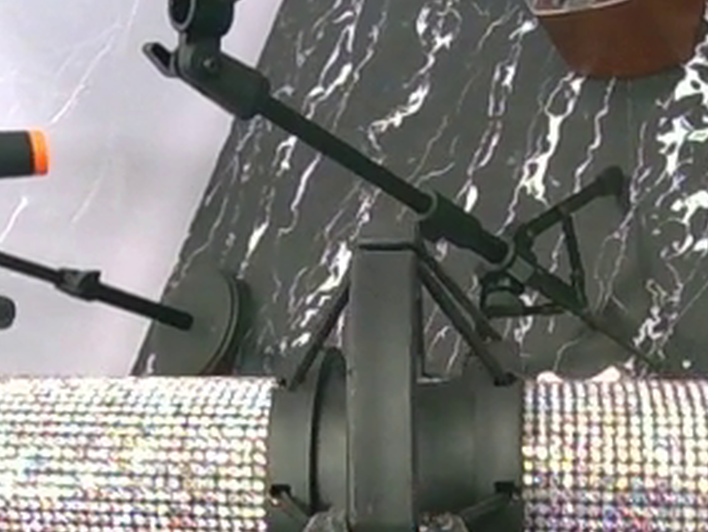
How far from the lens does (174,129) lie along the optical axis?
1.023m

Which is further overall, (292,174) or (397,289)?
(292,174)

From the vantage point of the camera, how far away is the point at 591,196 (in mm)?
616

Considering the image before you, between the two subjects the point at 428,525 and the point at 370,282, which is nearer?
the point at 428,525

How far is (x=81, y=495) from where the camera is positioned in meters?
0.172

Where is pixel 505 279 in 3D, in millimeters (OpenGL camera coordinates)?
(86, -8, -561)

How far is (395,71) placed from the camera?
851 mm

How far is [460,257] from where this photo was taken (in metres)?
0.714

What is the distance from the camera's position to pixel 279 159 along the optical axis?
0.924 m

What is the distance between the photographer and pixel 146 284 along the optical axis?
1.015m

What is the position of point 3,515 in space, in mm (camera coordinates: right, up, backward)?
(-63, -45, -175)

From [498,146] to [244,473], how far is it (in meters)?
0.596

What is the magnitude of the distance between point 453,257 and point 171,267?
38.2 cm

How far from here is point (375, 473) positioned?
137 millimetres

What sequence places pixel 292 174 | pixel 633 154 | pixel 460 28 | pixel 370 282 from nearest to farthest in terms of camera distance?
pixel 370 282 < pixel 633 154 < pixel 460 28 < pixel 292 174

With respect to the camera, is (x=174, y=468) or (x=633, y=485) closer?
(x=633, y=485)

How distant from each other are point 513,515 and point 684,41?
0.557 m

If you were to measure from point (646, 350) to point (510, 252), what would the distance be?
10.9cm

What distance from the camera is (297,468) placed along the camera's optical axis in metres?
0.157

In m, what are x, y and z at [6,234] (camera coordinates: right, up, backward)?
(-0.318, 0.026, -0.932)

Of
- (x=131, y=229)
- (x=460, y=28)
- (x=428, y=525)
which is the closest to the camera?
(x=428, y=525)

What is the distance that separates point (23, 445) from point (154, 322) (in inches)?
31.67
